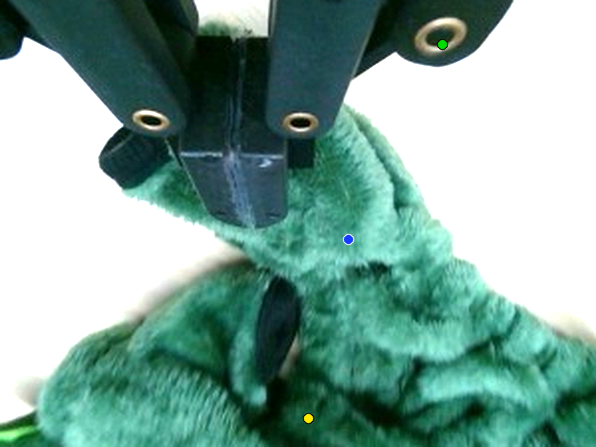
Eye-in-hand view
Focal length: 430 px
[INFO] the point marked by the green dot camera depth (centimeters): 6
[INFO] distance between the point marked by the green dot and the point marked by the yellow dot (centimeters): 13
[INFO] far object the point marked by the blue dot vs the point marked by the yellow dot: point marked by the yellow dot
